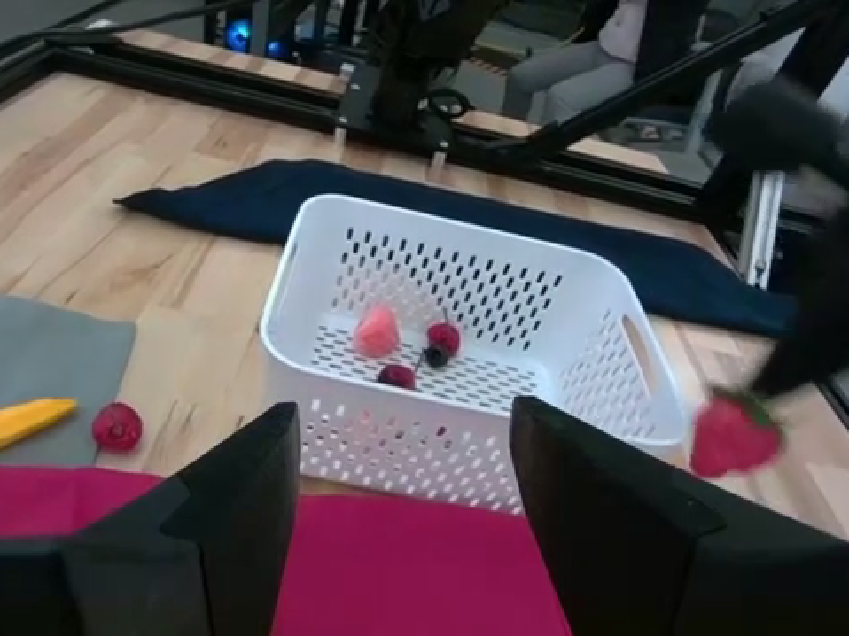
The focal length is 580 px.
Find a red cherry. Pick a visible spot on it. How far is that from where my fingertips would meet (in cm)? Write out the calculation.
Where the fingertips would meet: pixel (403, 425), depth ~ 11.0 cm
Red cherry: pixel (116, 422), depth ~ 27.9 cm
Forward = object depth - fingertip depth = 27.9 - 11.0 = 16.9 cm
Right of the fingertips ~ -12.4 cm
Down from the fingertips ~ 2.9 cm
Total distance = sqrt(forward**2 + right**2 + down**2) = sqrt(16.9**2 + (-12.4)**2 + 2.9**2) = 21.2 cm
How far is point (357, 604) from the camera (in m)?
0.240
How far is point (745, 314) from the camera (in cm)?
48.0
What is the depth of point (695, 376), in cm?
41.8
